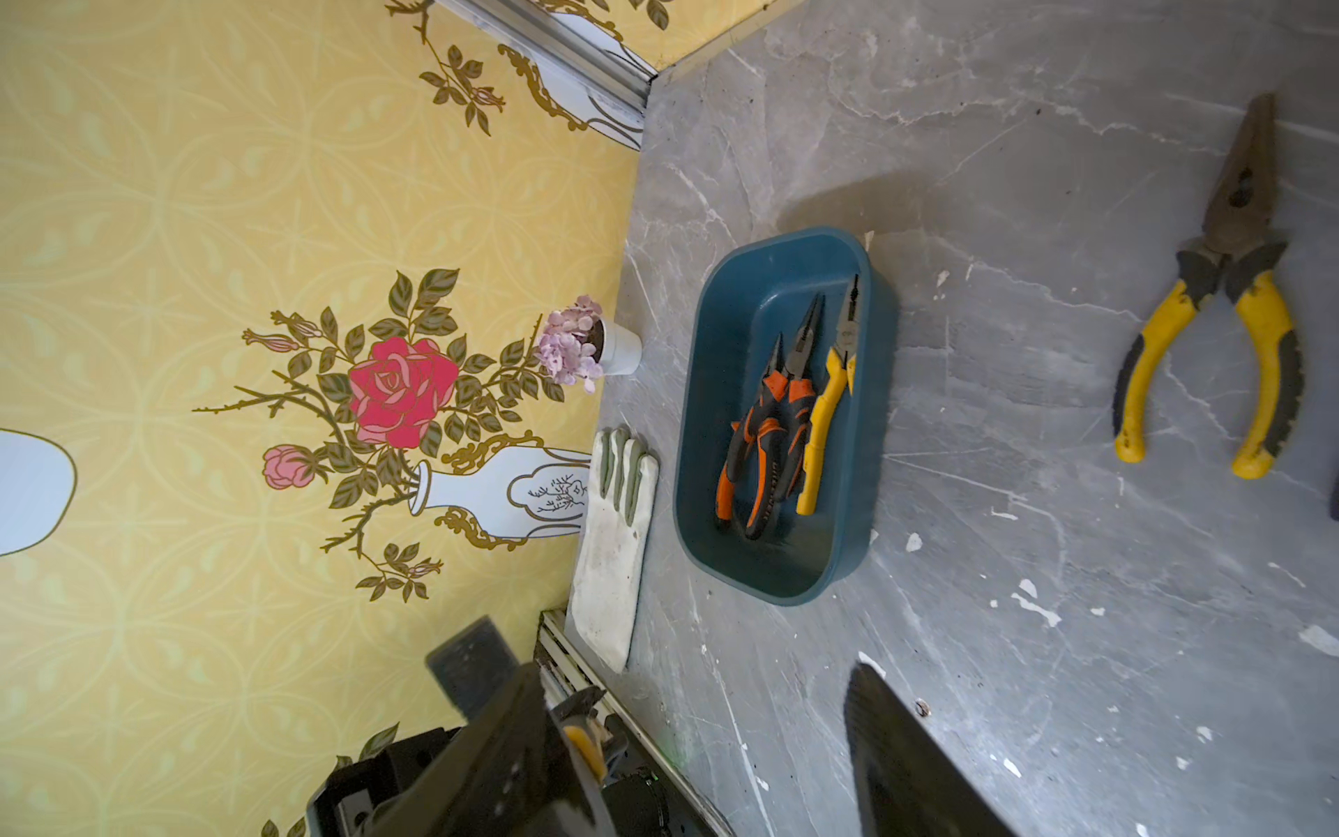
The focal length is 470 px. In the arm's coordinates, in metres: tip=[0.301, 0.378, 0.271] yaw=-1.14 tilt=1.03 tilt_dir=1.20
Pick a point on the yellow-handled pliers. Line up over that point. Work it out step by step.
Yellow-handled pliers: pixel (1229, 259)
Where the gripper would land: (1047, 587)
Gap right in the picture ≈ 0.088 m
Gap up in the picture ≈ 0.143 m
Picture right, in the arm's axes = (cos(yaw), sin(yaw)) = (cos(-1.14), sin(-1.14)) = (0.418, -0.909)
Picture up, in the arm's axes = (-sin(yaw), cos(yaw)) = (0.909, 0.418)
Move = gap right * picture right + gap up * picture up = 0.088 * (0.418, -0.909) + 0.143 * (0.909, 0.418) = (0.167, -0.020) m
Goal = tip + move = (0.301, 0.378) + (0.167, -0.020) = (0.468, 0.358) m
Length of the move = sqrt(0.167^2 + (-0.020)^2) = 0.168 m
Lined up to begin with (within 0.02 m)? 0.168 >= 0.02, so no
